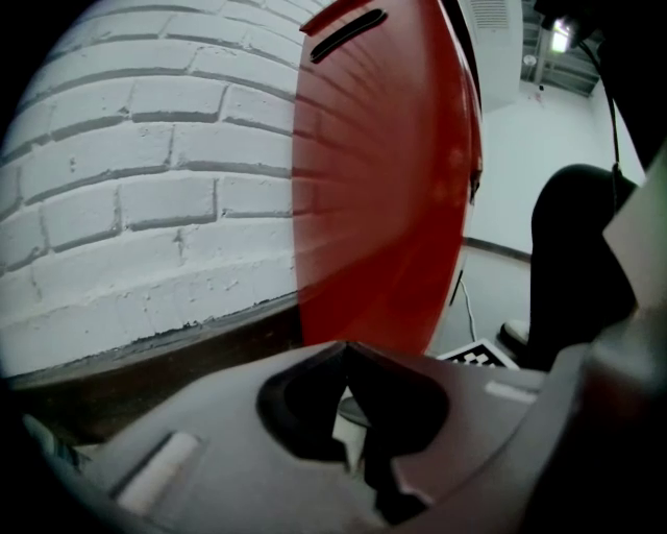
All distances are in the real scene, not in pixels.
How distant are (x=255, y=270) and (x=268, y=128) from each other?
0.688 ft

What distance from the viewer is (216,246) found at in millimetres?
173

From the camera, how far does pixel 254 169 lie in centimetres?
17.9

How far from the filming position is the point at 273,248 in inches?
9.22

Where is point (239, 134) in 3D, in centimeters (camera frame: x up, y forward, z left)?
(16.9, 14.7, 13.0)

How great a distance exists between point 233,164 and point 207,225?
0.085 metres

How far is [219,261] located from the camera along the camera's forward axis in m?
0.180

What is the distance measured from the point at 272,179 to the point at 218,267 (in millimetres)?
145

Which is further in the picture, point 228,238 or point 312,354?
point 228,238

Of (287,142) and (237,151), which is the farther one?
(287,142)

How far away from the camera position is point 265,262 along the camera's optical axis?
0.229 m

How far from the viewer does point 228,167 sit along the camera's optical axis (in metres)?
0.155

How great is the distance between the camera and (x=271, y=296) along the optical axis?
0.816 feet

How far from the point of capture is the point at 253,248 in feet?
0.692

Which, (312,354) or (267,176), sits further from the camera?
(267,176)

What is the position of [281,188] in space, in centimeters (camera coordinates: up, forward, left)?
(11.5, 21.5, 8.7)

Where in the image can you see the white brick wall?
(134, 188)

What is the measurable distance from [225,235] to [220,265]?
0.136 feet
